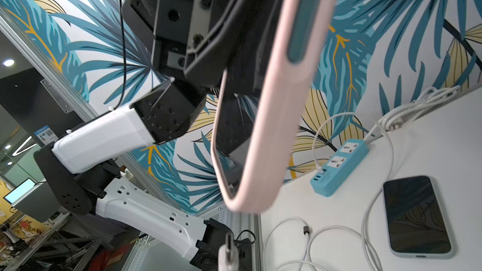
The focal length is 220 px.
Estimate the physical length of the blue power strip from the picture. Measure in inches. Just the number.
6.5
So how far is the blue power strip located at (349, 156) from the phone located at (419, 236) (inches)? Just the number.
8.5
Tell me the distance from the viewpoint to the blue power strip. Measure in inches. Just the number.
20.2
